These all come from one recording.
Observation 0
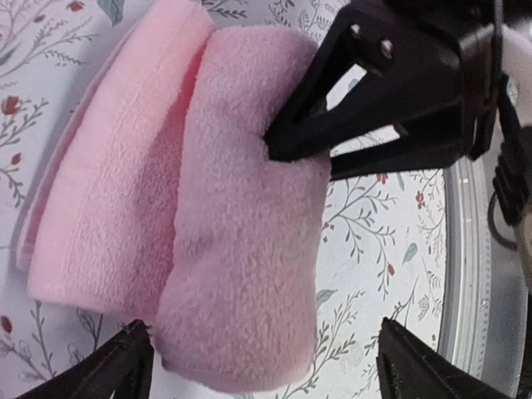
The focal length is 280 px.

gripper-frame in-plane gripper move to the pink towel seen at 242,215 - Left 0.8 cm, up 4.0 cm
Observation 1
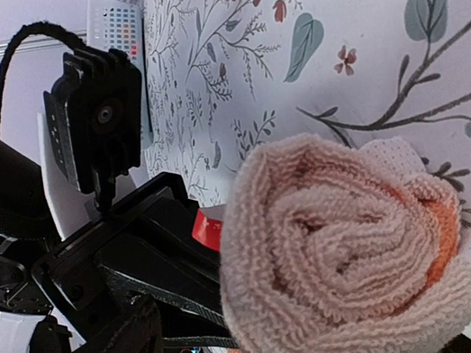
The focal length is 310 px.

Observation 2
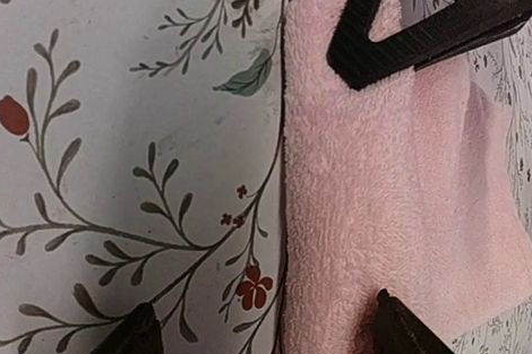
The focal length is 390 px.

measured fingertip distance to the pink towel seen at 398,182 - 5.8 cm
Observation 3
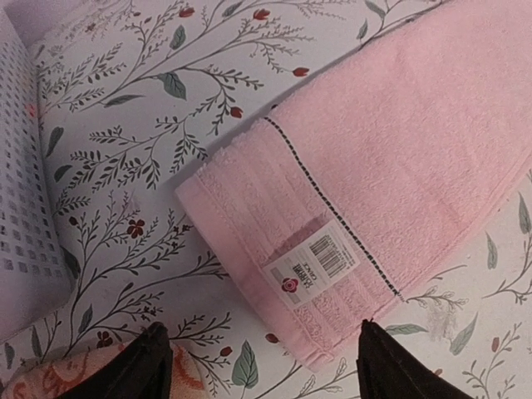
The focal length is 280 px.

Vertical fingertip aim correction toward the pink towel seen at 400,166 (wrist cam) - Up
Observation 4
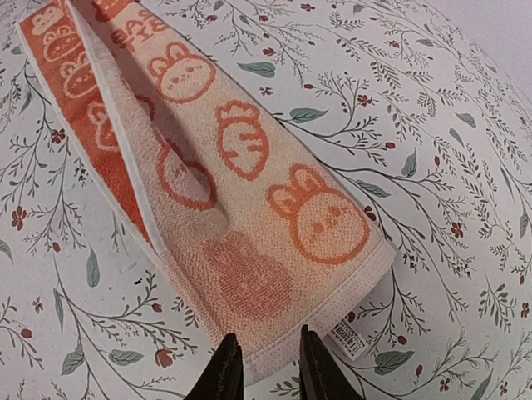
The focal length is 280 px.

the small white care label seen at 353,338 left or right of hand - Right
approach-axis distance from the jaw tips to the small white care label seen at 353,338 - 4.8 cm
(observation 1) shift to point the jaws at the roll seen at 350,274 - Right 1.6 cm, up 3.7 cm
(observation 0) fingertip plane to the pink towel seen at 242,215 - 2.1 cm
